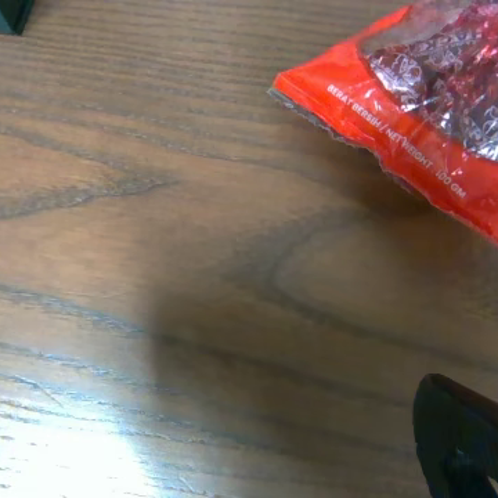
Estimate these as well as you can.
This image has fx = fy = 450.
Operator: Does the ray from the fingers go within 5 cm of the red snack bag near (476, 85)?
Robot: no
